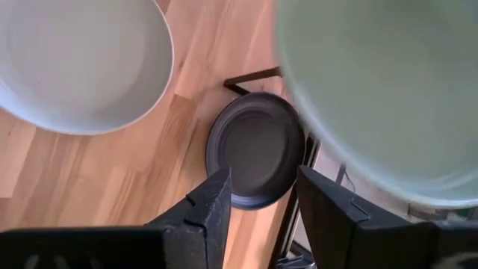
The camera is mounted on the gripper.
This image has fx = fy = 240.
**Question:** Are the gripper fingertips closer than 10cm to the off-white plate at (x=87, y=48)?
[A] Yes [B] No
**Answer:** B

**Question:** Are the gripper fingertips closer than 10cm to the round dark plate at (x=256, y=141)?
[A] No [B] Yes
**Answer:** A

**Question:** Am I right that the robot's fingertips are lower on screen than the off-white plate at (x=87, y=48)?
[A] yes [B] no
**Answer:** A

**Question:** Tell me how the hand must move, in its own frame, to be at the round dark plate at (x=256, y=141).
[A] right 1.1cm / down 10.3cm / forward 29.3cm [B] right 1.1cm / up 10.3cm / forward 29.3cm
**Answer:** A

